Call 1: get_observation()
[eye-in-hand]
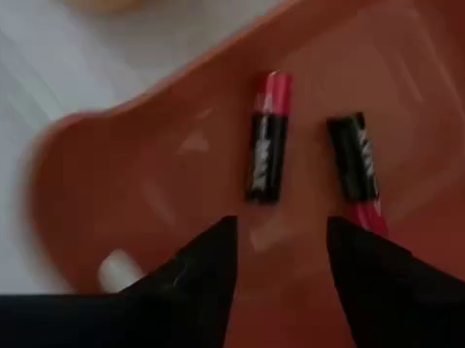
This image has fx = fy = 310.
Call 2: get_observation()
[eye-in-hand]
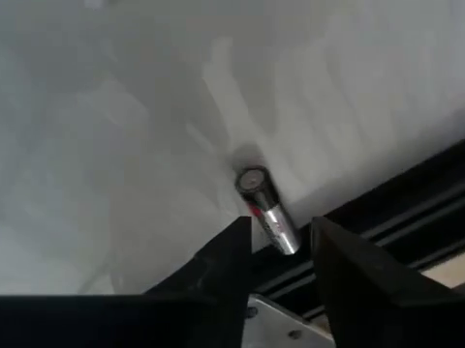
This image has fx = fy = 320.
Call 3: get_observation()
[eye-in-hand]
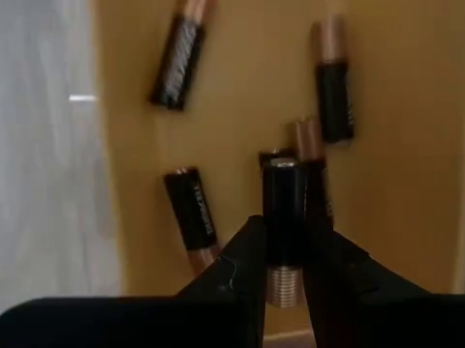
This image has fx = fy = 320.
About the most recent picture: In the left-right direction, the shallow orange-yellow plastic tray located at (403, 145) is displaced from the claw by 5 cm to the right.
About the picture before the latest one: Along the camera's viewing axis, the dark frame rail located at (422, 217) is 16 cm out.
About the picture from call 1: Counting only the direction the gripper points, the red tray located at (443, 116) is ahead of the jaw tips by 3 cm.
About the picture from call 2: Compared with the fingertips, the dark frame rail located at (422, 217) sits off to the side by 8 cm to the right.
